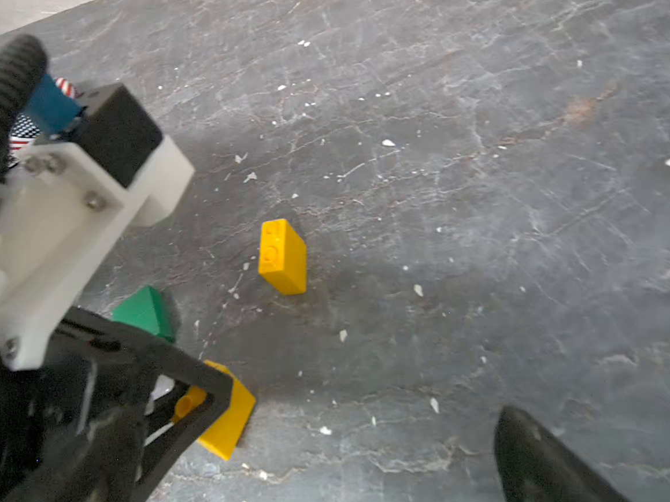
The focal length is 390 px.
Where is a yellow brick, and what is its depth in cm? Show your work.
Position in the image: (280, 242)
Edge pixels: (282, 219), (282, 293)
Size in pixels = 293 − 219 = 74 px
True size ≈ 4.4 cm
Distance from the camera = focal length × true size ÷ size in pixels = 390 × 4.4 ÷ 74 = 23.2 cm
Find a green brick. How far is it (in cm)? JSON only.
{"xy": [141, 310], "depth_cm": 26.5}
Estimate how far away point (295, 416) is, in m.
0.218
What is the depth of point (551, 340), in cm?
19.6
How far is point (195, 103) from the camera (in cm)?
38.4
